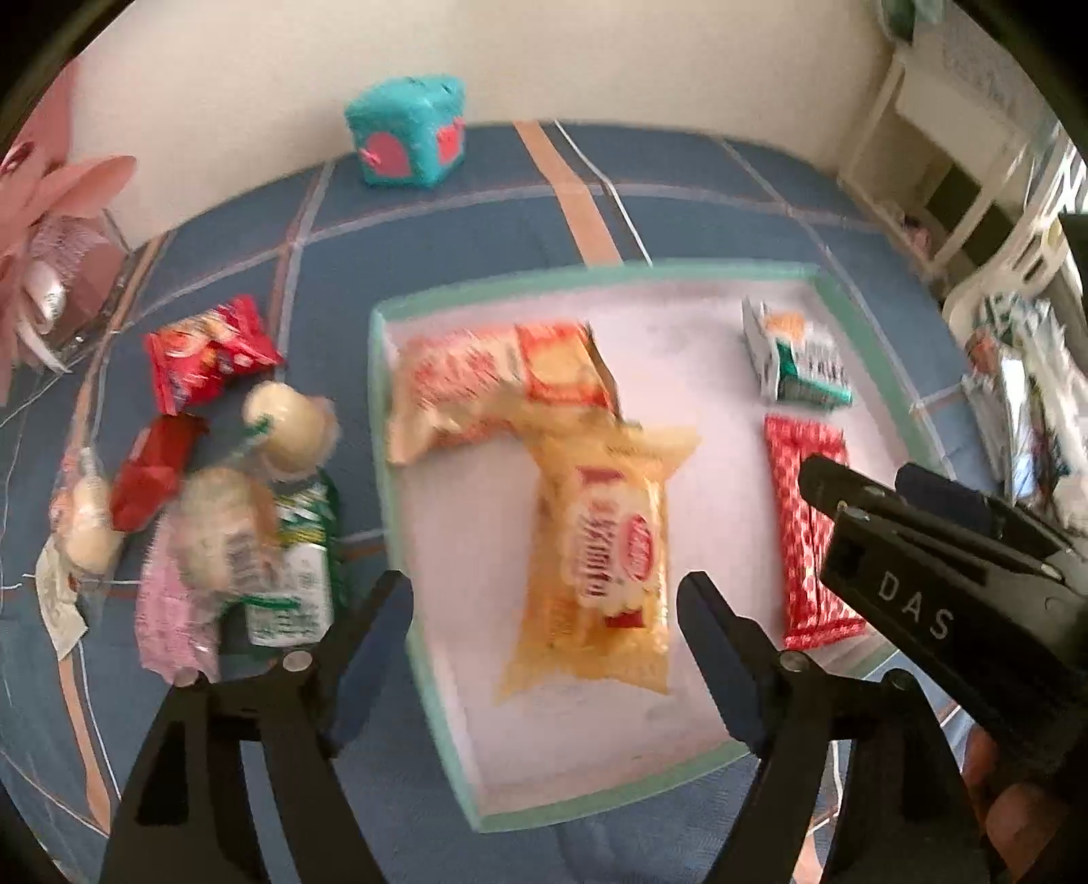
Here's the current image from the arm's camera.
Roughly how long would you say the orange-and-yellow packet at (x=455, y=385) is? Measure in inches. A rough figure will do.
3 in
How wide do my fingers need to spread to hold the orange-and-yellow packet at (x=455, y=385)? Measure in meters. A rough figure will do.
0.04 m
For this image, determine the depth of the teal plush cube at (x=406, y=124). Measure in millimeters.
209 mm
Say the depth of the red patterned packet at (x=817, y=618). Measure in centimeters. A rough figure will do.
15 cm
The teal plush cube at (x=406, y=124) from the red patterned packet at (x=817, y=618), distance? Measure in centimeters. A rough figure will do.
39 cm
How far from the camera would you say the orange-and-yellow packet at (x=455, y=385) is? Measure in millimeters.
156 mm
